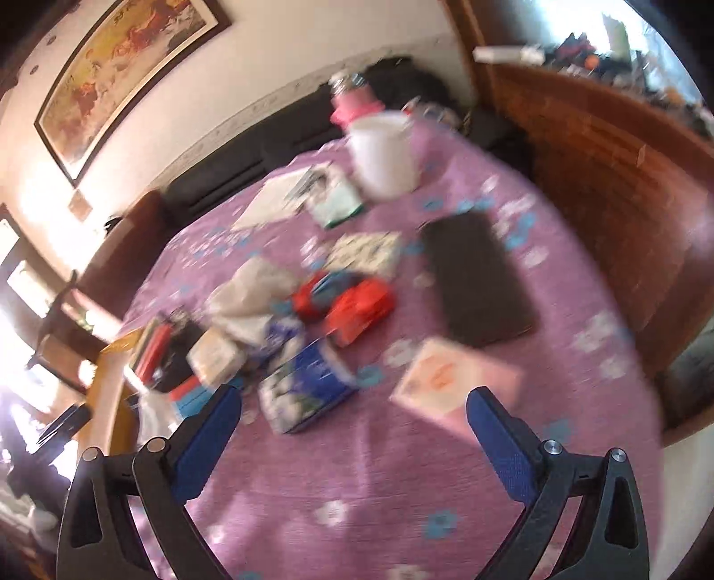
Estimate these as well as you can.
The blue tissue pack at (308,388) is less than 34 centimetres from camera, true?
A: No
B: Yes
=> B
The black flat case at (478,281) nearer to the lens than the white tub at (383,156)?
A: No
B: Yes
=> B
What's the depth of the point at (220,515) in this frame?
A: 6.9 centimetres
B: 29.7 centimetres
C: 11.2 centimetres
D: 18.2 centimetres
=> D
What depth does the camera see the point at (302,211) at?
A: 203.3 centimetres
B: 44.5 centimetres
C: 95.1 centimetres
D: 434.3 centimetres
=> B
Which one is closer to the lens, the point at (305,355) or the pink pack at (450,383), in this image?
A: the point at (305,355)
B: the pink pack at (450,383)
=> B
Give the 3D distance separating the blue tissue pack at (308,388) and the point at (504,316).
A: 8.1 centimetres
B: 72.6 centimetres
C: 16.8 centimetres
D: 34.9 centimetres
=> C
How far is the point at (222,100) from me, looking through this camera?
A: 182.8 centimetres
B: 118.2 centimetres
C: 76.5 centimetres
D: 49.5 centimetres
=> B
